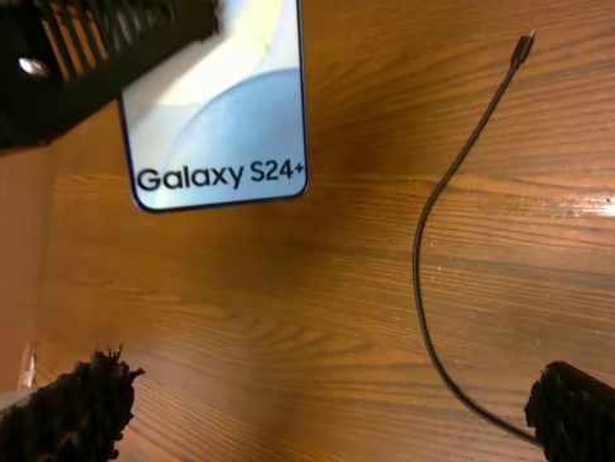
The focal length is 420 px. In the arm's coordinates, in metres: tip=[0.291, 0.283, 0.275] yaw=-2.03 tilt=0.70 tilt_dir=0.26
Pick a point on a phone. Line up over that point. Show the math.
Phone: pixel (212, 109)
Going straight down, the gripper lands at: (509, 295)
Error right in the image ~ -0.080 m
Error up in the image ~ 0.089 m
Image right, in the arm's axes = (cos(yaw), sin(yaw)) = (cos(-2.03), sin(-2.03)) = (-0.443, -0.896)
Image up, in the arm's axes = (-sin(yaw), cos(yaw)) = (0.896, -0.443)
Move = error right * image right + error up * image up = -0.080 * (-0.443, -0.896) + 0.089 * (0.896, -0.443) = (0.115, 0.032) m
New position = tip + move = (0.291, 0.283) + (0.115, 0.032) = (0.406, 0.315) m
Distance to move = sqrt(0.115**2 + 0.032**2) = 0.119 m
Lined up to begin with (within 0.02 m)? 0.119 >= 0.02, so no
